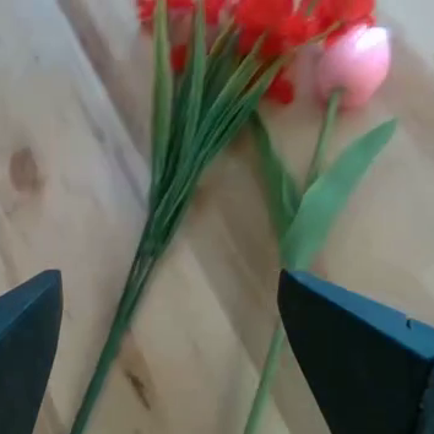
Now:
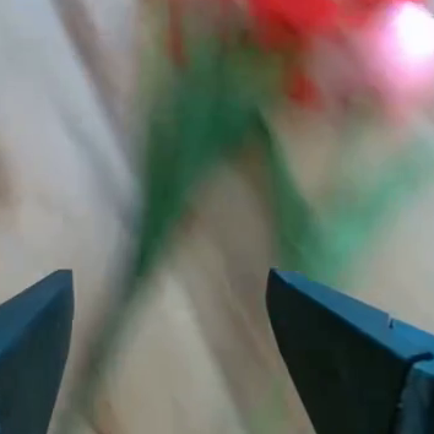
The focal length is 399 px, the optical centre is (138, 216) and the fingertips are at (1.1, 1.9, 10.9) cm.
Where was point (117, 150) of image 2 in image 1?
[131, 144]
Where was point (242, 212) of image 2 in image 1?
[243, 191]
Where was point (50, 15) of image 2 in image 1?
[65, 32]
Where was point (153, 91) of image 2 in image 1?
[158, 93]
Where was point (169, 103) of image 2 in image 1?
[172, 103]
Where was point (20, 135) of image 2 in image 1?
[46, 135]
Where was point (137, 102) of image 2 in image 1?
[146, 104]
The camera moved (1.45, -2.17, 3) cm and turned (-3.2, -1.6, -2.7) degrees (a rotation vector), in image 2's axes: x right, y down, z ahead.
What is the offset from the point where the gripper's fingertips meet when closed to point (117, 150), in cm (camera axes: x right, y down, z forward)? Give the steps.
Same point in image 1: (131, 144)
Lens distortion: small
Corrected for the turn = (131, 144) rotated by (3.2, 1.6, 2.7) degrees = (146, 121)
Parallax in x = 146 − 117 = 29 px
Pixels from centre = 146 − 138 = 8 px
Depth = (focal length × move right − pixels from centre × move ahead) ÷ parallax = (399 × 1.45 − 8 × 3) ÷ 29 = (578.55 − 24) ÷ 29 = 554.55 ÷ 29 = 19.1 cm
Right of the camera = (x − centre x) × depth ÷ focal length = (117 − 138) × 19.1 ÷ 399 = -1.0 cm
Down from the camera = (y − centre y) × depth ÷ focal length = (150 − 216) × 19.1 ÷ 399 = -3.2 cm
Offset = (right, down, depth) − fingertips = (-1.0, -3.2, 19.1) − (1.1, 1.9, 10.9) = (-2.1, -5.1, 8.2) cm
Is that point where the fingertips would close? no
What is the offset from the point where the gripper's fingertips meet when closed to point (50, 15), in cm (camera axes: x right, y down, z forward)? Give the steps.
Same point in image 1: (65, 32)
Lens distortion: small
Corrected for the turn = (65, 32) rotated by (3.2, 1.6, 2.7) degrees = (84, 2)
Parallax in x = 84 − 50 = 34 px
Pixels from centre = 84 − 138 = -54 px
Depth = (focal length × move right − pixels from centre × move ahead) ÷ parallax = (399 × 1.45 − (-54) × 3) ÷ 34 = (578.55 − (-162)) ÷ 34 = 740.55 ÷ 34 = 21.8 cm
Right of the camera = (x − centre x) × depth ÷ focal length = (50 − 138) × 21.8 ÷ 399 = -4.8 cm
Down from the camera = (y − centre y) × depth ÷ focal length = (15 − 216) × 21.8 ÷ 399 = -11.0 cm
Offset = (right, down, depth) − fingertips = (-4.8, -11.0, 21.8) − (1.1, 1.9, 10.9) = (-5.9, -12.9, 10.9) cm
Is that point where the fingertips would close? no
